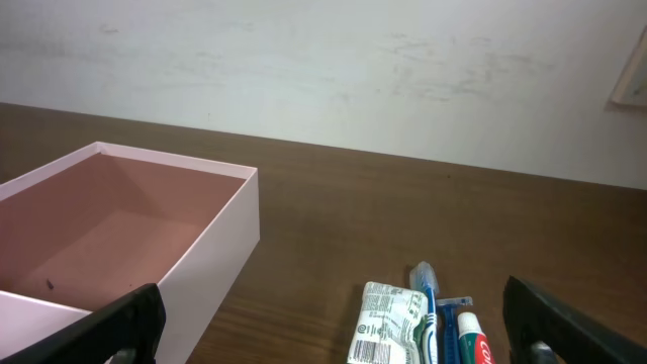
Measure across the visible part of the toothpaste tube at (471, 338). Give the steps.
Actual size ≈ 2.1 cm
Edge pixels: (459, 340), (486, 337)
Size in pixels = √((486 - 459)² + (340 - 337)²) = 27 px
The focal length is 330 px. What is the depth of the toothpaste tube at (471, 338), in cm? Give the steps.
Depth = focal length × actual size / size in pixels = 330 × 2.1 / 27 = 25.7 cm
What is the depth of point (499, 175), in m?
0.578
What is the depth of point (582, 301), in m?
0.332
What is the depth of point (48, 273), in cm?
31.3
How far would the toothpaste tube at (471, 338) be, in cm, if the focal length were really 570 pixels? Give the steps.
Depth = focal length × actual size / size in pixels = 570 × 2.1 / 27 = 44.3 cm
